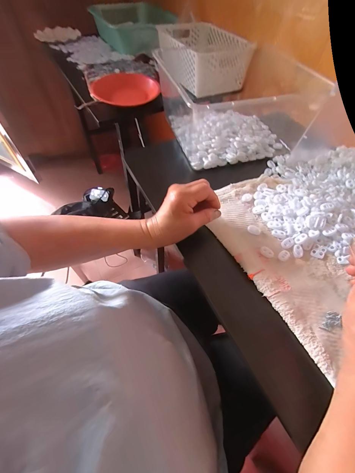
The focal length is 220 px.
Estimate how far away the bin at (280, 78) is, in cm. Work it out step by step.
Edge pixels: (160, 85), (333, 85)
True span ≈ 43.3 cm
Span in the image = 333 − 160 = 173 px
Depth = focal length × true span ÷ span in the image = 220 × 43.3 ÷ 173 = 55.1 cm
